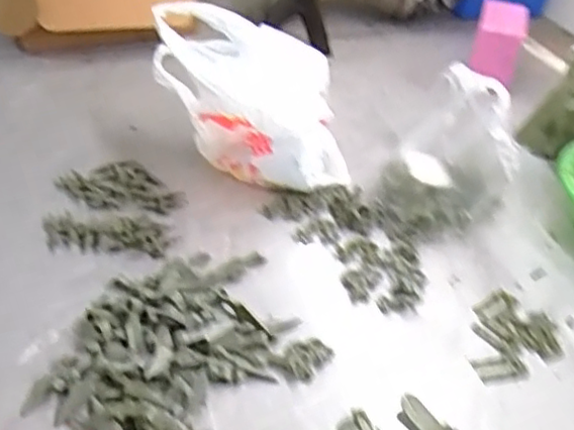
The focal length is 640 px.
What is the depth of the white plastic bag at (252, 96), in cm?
64.4
